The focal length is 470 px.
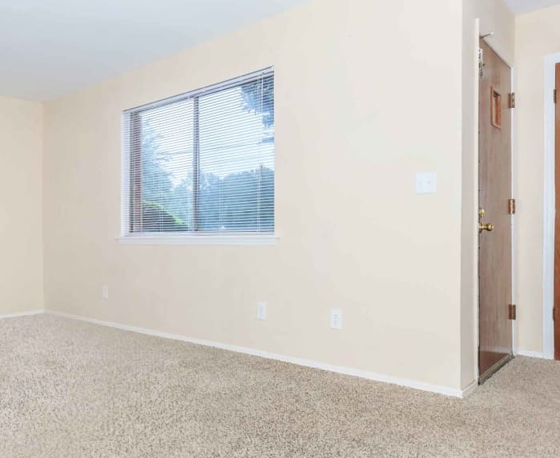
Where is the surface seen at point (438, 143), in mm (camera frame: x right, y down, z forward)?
(826, -441, 2471)

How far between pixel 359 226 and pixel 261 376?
1054 millimetres

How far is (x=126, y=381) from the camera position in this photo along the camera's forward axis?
8.76 feet

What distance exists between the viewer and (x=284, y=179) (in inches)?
125

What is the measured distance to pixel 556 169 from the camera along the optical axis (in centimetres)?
306

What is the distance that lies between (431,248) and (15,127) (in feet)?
15.1

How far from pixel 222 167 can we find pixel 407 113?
1.55 m

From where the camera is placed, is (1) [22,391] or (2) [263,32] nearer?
(1) [22,391]

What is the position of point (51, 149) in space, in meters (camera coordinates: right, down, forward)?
(-2.46, -0.85, 5.17)

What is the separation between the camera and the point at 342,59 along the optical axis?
288 cm

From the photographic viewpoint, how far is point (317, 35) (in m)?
3.01

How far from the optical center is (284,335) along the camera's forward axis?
3.12m

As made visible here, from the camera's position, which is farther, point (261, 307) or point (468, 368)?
point (261, 307)

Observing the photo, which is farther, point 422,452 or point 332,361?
point 332,361

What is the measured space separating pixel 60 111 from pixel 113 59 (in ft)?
4.50

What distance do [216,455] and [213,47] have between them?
294 cm

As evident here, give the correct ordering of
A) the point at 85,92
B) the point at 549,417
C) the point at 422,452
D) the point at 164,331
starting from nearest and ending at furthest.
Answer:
the point at 422,452, the point at 549,417, the point at 164,331, the point at 85,92

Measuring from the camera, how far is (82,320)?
4671mm

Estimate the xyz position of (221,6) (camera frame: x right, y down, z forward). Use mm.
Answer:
(-378, -1433, 3137)

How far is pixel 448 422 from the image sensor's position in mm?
2017

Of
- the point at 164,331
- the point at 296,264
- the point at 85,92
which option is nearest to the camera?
the point at 296,264

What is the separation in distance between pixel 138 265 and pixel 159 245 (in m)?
0.34

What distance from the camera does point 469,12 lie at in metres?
2.49
